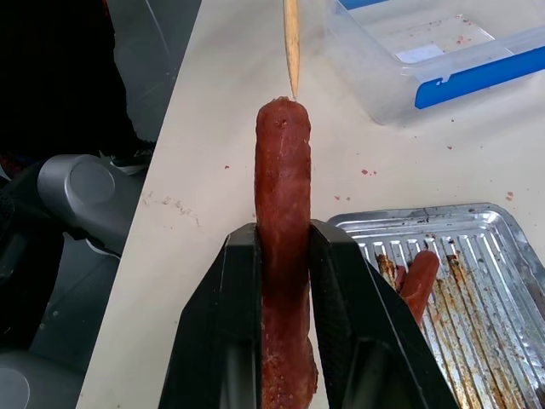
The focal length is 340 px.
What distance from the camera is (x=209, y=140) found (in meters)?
0.298

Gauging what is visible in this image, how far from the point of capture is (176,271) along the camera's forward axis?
229mm

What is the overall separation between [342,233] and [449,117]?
287mm

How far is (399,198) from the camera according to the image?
0.881 feet

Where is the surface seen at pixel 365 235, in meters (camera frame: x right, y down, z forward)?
(0.071, 0.022, 0.240)

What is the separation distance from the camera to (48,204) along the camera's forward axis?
0.390 metres

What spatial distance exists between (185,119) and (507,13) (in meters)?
0.410

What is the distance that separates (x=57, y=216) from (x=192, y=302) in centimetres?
40.5

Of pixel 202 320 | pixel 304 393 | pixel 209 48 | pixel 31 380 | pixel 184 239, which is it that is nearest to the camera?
pixel 202 320

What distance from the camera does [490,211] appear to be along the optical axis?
247 mm

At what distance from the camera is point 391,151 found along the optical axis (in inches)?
11.63

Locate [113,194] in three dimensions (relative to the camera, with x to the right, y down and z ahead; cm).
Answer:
(-19.0, -1.2, 41.9)

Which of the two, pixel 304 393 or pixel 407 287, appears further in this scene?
pixel 407 287

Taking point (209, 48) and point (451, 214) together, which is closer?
point (451, 214)

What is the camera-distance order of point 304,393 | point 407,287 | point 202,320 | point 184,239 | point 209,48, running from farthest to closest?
point 209,48 > point 184,239 > point 407,287 > point 304,393 > point 202,320

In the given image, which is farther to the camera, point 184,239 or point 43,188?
point 43,188

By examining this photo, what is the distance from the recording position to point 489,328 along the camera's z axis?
208 millimetres

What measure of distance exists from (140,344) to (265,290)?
0.146m

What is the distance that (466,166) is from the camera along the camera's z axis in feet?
0.932

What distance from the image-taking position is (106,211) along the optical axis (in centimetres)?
40.9

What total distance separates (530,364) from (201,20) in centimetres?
43.5

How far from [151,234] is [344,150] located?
0.176 meters

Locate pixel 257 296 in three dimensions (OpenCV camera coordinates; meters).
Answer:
(-0.002, 0.018, 0.065)
